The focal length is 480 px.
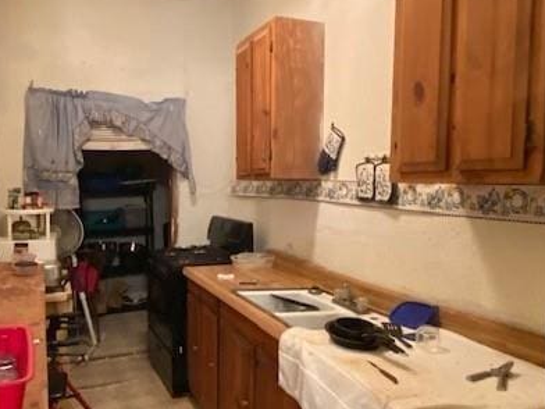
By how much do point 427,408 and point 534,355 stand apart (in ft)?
1.78

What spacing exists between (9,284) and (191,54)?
2697mm

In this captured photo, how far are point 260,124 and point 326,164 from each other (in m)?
0.48

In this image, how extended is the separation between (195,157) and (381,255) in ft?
7.70

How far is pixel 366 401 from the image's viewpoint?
133 centimetres

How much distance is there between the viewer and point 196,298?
3012 millimetres

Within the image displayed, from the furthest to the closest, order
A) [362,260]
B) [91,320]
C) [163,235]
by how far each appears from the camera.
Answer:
[163,235] → [91,320] → [362,260]

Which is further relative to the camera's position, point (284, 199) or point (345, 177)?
point (284, 199)

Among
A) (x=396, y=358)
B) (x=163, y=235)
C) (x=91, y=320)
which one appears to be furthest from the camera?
(x=163, y=235)

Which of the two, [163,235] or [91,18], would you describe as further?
[163,235]

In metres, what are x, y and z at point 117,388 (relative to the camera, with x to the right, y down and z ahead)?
(-1.11, 1.32, 3.35)

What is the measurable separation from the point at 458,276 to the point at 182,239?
2.77m

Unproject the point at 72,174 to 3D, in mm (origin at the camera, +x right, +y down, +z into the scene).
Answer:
(-1603, -238, 3758)

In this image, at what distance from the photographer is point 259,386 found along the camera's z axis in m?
2.15

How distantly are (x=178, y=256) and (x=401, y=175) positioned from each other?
7.16 feet

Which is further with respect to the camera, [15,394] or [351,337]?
[351,337]

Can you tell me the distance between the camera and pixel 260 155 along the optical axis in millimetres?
2949

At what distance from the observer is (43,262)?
2.97 meters

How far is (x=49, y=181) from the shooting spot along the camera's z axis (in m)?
3.70

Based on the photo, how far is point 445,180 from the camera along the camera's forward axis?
1.60m

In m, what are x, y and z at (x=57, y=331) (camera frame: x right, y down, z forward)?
(-1.16, 0.69, 2.52)

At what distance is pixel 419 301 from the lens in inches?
81.7

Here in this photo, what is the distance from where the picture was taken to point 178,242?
4.22m
